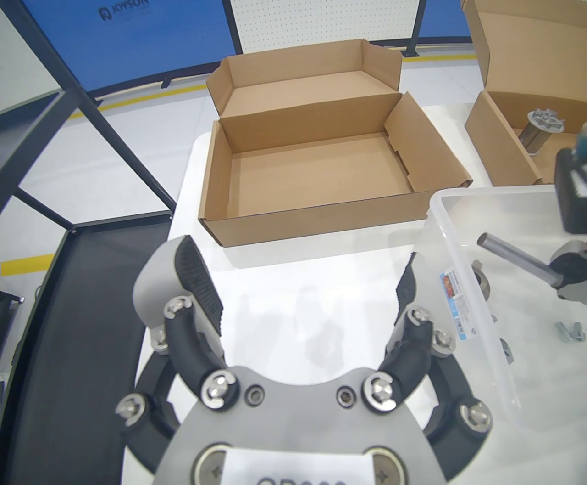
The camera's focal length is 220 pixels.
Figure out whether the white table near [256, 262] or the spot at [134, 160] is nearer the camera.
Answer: The white table near [256, 262].
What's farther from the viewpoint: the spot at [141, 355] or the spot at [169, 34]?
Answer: The spot at [169, 34].
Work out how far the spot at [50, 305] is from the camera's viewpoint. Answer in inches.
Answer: 19.4 inches.
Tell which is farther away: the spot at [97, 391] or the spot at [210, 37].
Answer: The spot at [210, 37].
